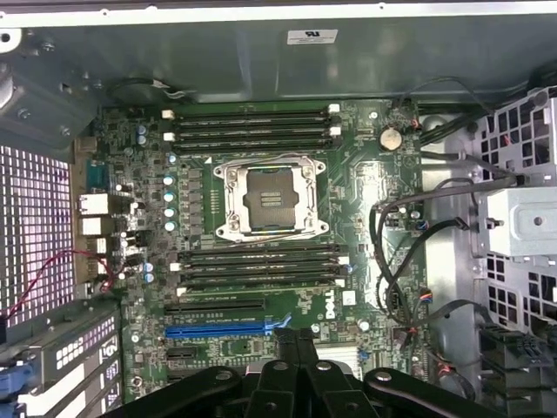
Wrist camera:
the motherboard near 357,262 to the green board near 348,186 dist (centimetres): 7
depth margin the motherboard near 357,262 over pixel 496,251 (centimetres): 8
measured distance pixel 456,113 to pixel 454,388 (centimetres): 27
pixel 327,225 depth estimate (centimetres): 32
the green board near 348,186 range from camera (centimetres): 32
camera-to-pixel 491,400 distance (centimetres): 27
